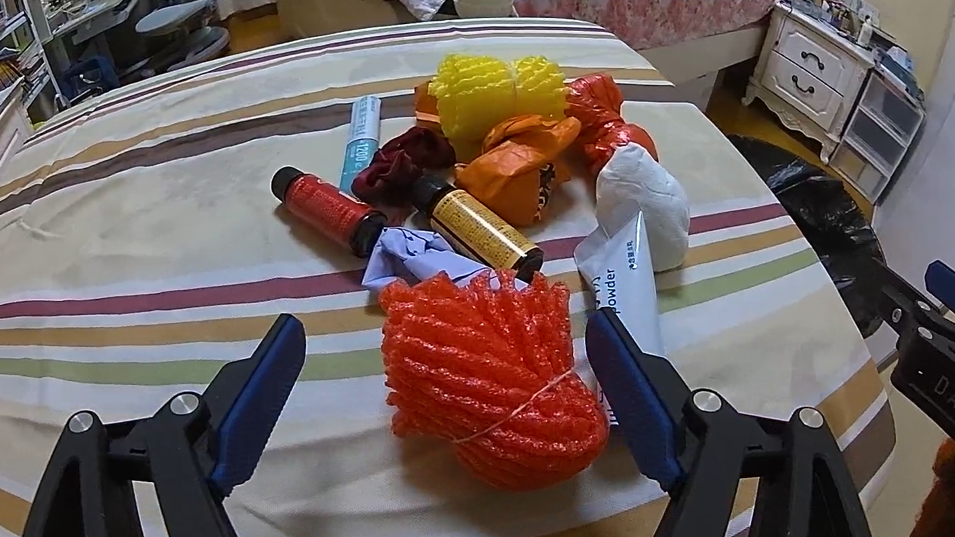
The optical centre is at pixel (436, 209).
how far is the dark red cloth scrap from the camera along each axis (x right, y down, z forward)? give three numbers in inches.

-0.9, -0.8, 7.7

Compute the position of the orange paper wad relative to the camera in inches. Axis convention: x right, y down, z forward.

1.2, -0.7, 7.3

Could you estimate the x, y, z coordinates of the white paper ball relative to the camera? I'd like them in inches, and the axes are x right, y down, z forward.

3.4, -0.1, 6.3

